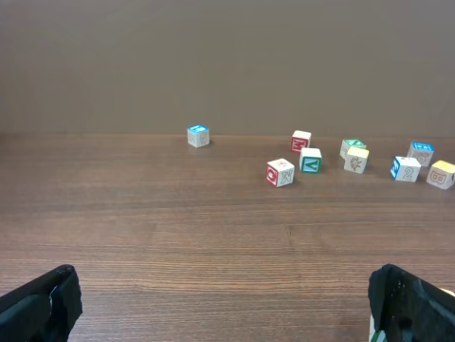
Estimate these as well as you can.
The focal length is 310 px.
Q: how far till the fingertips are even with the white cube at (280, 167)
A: roughly 0.337 meters
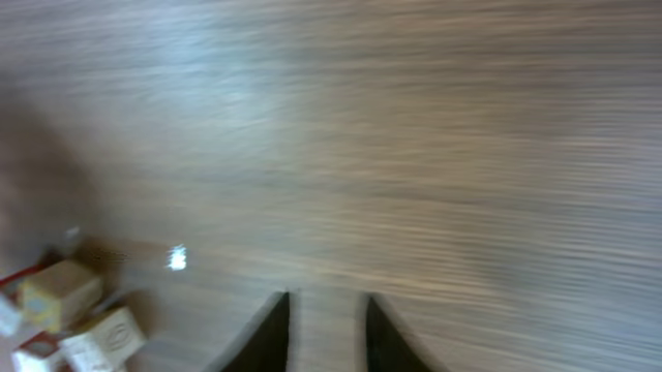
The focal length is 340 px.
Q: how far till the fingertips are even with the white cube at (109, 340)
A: roughly 0.077 meters
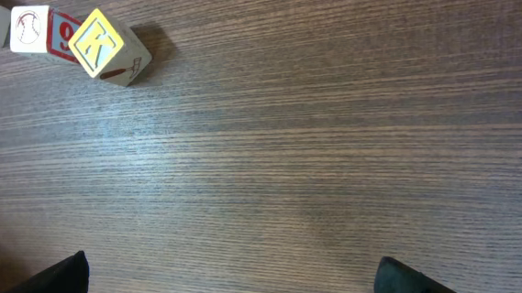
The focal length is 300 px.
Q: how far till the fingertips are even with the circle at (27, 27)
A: roughly 0.133 meters
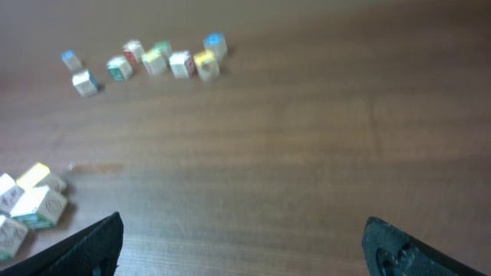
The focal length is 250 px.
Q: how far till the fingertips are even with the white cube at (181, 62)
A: roughly 0.365 meters
